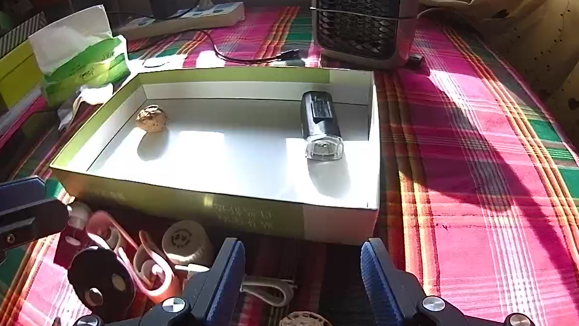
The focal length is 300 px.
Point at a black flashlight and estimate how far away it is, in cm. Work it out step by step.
Location: (320, 124)
Edge pixels: (302, 128), (337, 124)
Span in the image = sqrt((337 - 302)**2 + (128 - 124)**2) = 35 px
Actual span ~ 2.5 cm
Depth = focal length * actual span / span in the image = 300 * 2.5 / 35 = 21.4 cm
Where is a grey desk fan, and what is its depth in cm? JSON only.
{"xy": [363, 8], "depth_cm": 27.3}
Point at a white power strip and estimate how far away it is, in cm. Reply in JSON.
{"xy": [188, 18], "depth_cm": 45.9}
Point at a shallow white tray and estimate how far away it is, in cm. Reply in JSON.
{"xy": [252, 206], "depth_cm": 15.6}
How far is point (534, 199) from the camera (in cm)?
18.1
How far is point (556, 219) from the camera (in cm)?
16.5
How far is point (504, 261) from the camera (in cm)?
15.2
